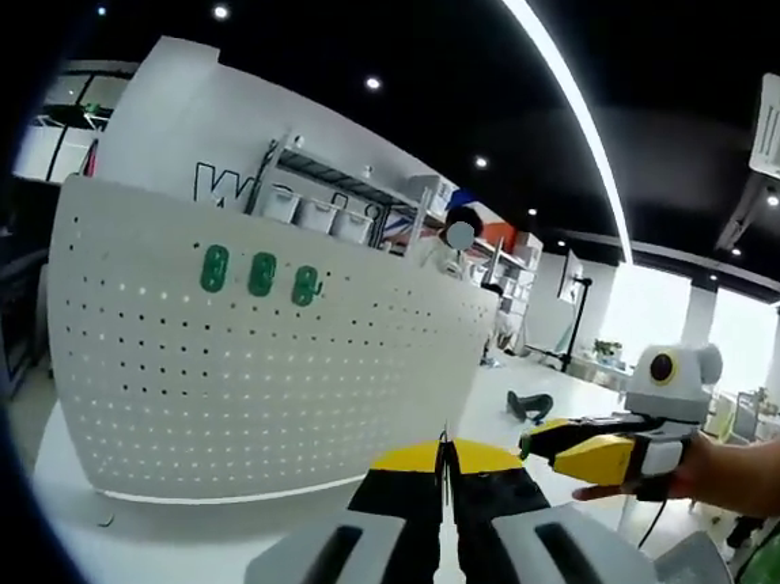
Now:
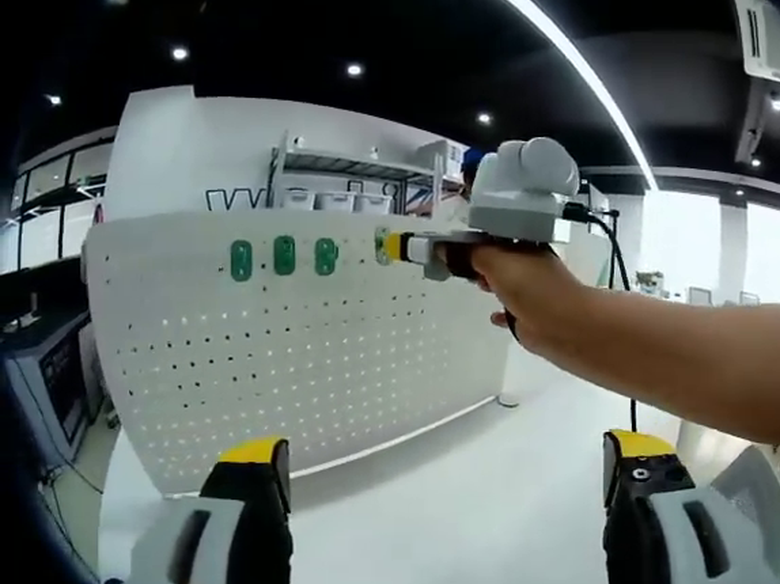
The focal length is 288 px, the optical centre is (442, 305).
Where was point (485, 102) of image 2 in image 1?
[486, 148]
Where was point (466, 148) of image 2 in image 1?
[456, 188]
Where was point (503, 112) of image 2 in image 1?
[500, 160]
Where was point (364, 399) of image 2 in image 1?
[315, 439]
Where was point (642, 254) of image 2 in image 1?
[604, 323]
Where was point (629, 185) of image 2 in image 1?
[606, 255]
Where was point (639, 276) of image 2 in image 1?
[597, 344]
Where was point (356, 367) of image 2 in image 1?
[313, 406]
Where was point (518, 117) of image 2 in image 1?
[514, 168]
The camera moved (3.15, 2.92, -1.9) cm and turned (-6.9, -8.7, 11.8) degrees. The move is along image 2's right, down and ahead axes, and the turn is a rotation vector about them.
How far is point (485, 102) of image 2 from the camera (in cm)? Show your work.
Same point in image 1: (486, 148)
Lens distortion: too large to triangulate
Depth ≈ 277.0 cm
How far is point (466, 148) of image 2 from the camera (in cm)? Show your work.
Same point in image 1: (456, 188)
Lens distortion: too large to triangulate
Depth ≈ 361.8 cm
